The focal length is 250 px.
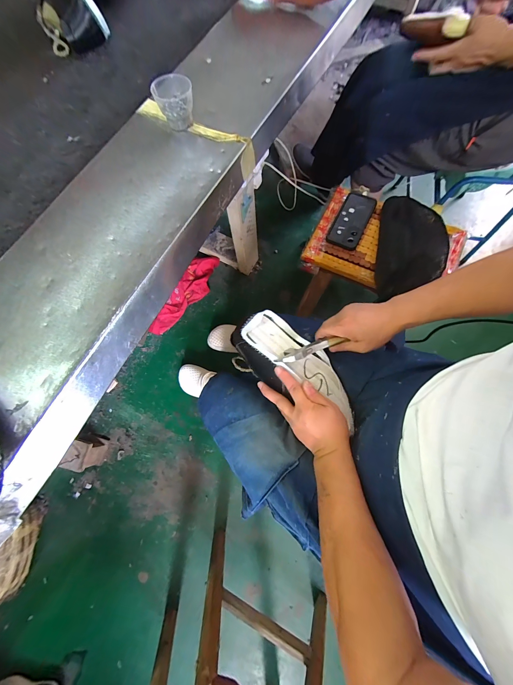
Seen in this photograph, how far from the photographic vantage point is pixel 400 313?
379 millimetres

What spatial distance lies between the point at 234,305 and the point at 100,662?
1277mm

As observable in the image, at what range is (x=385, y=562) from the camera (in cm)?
27.5

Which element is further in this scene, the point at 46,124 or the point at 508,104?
the point at 508,104

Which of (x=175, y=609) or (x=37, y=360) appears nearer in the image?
(x=37, y=360)

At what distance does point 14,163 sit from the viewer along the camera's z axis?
1.610ft

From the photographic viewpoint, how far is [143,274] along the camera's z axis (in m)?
0.368

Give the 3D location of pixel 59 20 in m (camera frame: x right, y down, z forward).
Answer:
(-0.424, -0.692, 0.538)

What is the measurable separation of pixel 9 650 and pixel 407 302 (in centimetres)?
152.1

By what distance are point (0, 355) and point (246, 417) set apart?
1.223ft

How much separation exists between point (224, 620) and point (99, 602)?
42.3 cm

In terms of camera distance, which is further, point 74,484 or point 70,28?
point 74,484

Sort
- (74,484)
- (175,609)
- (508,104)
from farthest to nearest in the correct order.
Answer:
(74,484), (175,609), (508,104)

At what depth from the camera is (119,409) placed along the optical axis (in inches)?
39.92

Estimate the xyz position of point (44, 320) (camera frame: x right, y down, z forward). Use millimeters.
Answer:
(-299, -30, 352)

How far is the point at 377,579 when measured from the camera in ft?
0.842

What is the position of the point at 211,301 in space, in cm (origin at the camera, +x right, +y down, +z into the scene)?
(-20.3, -18.6, 113.0)

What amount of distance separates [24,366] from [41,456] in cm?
12.1

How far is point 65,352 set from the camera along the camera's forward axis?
34.0 centimetres

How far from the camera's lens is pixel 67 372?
0.333m

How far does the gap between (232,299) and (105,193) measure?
75.1cm

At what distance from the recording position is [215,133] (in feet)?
1.403

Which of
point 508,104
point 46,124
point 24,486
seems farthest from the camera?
point 508,104
